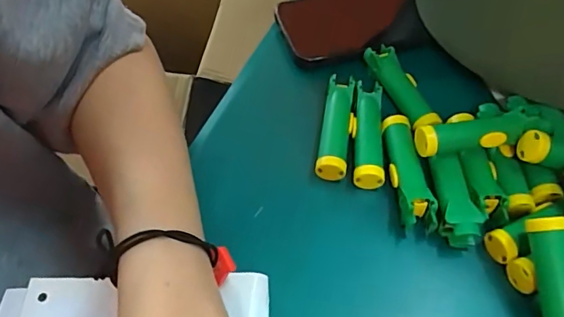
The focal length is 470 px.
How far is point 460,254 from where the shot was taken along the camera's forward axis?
282 millimetres

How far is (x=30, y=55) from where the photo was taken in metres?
0.24

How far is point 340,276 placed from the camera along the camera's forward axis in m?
0.32

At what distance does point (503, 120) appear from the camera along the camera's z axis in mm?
294

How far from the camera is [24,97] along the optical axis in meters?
0.26

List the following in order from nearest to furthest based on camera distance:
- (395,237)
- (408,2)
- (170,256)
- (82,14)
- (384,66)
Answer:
(170,256), (82,14), (395,237), (384,66), (408,2)

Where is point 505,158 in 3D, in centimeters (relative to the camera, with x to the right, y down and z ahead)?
(14.5, 0.0, 30.5)

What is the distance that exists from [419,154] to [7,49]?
23.8 centimetres

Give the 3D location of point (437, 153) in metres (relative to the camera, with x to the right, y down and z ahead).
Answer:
(0.097, -0.003, 0.295)

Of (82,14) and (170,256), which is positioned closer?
(170,256)

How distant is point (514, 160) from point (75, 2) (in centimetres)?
27.9

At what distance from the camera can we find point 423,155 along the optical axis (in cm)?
29.6

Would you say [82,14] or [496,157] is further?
[496,157]

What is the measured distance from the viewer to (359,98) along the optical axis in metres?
0.33

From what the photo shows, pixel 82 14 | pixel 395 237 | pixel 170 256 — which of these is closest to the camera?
pixel 170 256

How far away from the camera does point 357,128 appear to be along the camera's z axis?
32.7 cm

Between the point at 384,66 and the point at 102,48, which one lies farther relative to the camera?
the point at 384,66

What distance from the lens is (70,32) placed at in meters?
0.25

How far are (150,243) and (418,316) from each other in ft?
0.54

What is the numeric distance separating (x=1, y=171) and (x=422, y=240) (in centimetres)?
25.7

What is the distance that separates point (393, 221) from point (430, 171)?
39 mm

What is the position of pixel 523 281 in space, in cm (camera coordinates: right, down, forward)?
(13.3, 6.8, 26.1)

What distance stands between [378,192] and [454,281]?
0.07 m
